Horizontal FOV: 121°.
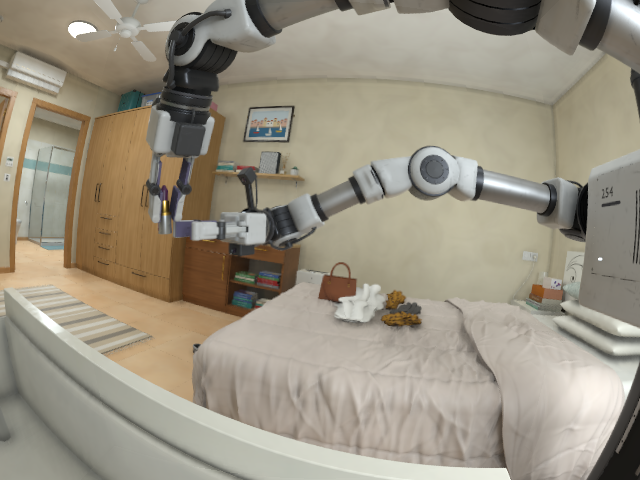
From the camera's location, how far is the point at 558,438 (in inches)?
23.82

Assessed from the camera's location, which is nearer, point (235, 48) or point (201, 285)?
point (235, 48)

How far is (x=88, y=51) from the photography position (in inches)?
85.20

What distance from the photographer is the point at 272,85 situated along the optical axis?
3.12m

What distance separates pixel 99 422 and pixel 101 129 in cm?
427.9

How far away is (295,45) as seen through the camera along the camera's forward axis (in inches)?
93.13

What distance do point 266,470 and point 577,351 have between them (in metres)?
1.35

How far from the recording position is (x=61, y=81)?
2.34m

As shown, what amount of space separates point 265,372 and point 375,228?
2181 millimetres

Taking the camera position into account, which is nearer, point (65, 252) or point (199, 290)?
point (199, 290)

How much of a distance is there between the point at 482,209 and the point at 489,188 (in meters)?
2.40

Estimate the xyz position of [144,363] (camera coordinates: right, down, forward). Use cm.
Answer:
(-104.4, 73.5, 149.7)

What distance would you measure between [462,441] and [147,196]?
10.690 feet

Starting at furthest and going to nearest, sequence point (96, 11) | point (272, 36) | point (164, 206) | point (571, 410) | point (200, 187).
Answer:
point (200, 187), point (96, 11), point (571, 410), point (164, 206), point (272, 36)

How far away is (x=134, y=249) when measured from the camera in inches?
112.97

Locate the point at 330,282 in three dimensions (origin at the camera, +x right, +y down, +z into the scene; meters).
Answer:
(0.060, 0.241, 1.713)

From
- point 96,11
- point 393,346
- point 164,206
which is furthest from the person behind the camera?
point 96,11

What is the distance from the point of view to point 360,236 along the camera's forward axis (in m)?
2.88

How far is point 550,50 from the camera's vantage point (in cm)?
156.2

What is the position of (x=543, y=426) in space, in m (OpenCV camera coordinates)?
(0.669, 0.558, 0.613)

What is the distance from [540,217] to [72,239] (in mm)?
4636

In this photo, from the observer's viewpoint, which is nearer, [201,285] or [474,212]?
[474,212]

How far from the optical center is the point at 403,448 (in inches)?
29.24
